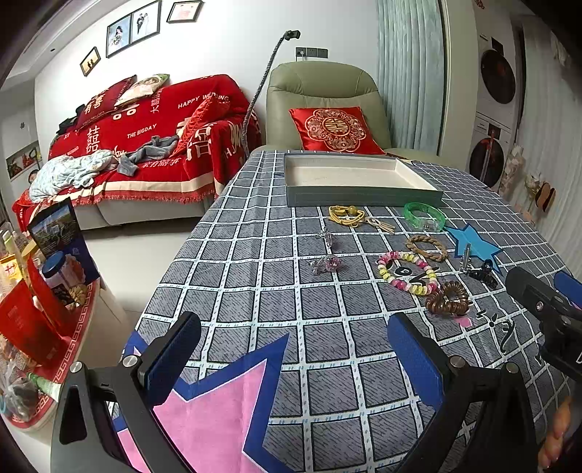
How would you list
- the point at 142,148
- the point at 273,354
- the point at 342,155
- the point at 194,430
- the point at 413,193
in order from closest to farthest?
the point at 194,430
the point at 273,354
the point at 413,193
the point at 342,155
the point at 142,148

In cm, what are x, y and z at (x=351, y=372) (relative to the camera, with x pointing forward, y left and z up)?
(14.6, -4.4, -9.3)

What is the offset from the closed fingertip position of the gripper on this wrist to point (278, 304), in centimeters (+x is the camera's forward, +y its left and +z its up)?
(7.3, 1.4, -1.7)

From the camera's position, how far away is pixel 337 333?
0.175 meters

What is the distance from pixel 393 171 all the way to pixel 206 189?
828mm

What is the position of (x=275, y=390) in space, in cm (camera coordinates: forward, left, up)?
(13.8, 1.3, -10.1)

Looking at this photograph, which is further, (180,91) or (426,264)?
(180,91)

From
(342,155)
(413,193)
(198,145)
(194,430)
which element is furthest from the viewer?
(198,145)

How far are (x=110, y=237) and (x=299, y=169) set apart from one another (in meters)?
1.581

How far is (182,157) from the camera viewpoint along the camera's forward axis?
0.995 meters

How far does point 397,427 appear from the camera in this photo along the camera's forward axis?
0.106 meters

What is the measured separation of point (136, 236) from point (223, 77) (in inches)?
51.72

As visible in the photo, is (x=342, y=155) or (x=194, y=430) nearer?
(x=194, y=430)

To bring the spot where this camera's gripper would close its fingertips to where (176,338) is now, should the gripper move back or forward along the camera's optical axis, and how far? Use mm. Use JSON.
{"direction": "back", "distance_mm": 51}

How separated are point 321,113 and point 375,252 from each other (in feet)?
3.441

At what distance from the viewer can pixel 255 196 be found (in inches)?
15.26

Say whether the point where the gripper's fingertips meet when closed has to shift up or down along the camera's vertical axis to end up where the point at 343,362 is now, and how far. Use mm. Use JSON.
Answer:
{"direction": "down", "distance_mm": 53}

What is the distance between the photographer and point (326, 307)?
0.197 metres

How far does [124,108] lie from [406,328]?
2168 mm

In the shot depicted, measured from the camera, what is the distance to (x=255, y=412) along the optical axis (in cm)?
12.3

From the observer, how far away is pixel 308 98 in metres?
1.122

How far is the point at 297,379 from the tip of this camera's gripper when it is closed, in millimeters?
62

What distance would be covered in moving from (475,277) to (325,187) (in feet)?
0.819

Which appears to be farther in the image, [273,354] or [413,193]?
[413,193]

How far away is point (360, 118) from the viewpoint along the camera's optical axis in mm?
1063

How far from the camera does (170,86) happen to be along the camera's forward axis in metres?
1.208

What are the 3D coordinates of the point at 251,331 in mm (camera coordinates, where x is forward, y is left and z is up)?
(180, 36, -70)
